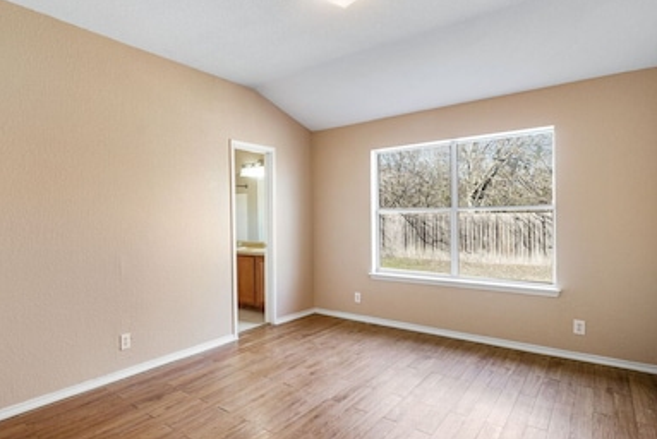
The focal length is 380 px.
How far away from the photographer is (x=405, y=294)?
14.7 feet

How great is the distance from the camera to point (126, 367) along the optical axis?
2.85m

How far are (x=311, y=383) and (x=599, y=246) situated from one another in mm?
2692

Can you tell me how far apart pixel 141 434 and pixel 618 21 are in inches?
163

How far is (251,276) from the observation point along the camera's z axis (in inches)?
199

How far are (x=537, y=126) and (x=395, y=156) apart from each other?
1414 millimetres

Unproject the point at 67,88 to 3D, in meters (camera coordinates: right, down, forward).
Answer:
(-1.93, -0.96, 2.49)

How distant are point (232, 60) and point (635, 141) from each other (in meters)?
3.42

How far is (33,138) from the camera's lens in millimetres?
2298

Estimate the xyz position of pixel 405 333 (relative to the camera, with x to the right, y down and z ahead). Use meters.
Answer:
(0.78, 1.25, 4.32)

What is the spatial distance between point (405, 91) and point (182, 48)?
2.20 metres

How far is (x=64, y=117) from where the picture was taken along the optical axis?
97.1 inches

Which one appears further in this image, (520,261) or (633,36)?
(520,261)

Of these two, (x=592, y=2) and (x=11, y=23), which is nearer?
(x=11, y=23)

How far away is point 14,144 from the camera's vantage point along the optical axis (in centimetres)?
221

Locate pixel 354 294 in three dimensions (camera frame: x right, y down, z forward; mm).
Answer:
(250, 935, 4819)

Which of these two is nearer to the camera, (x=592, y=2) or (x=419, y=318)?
(x=592, y=2)

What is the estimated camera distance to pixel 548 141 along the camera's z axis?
3.86 m

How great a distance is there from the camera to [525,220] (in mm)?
3956

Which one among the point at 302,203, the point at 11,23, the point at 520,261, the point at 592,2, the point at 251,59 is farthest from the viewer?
the point at 302,203

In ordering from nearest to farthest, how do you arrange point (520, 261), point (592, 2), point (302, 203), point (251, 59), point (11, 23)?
point (11, 23)
point (592, 2)
point (251, 59)
point (520, 261)
point (302, 203)

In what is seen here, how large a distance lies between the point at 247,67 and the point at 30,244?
240cm

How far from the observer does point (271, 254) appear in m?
4.43
